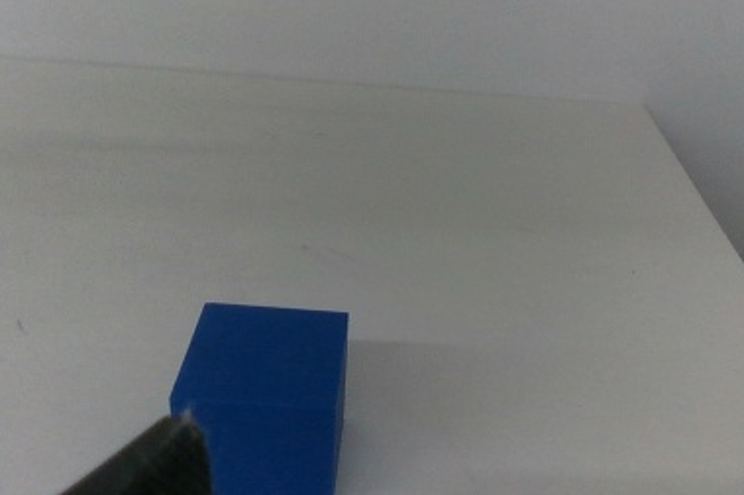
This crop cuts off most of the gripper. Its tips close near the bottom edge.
- the blue cube lateral side relative to the gripper: left
- fingers to the blue cube forward along the approach axis: 13 centimetres
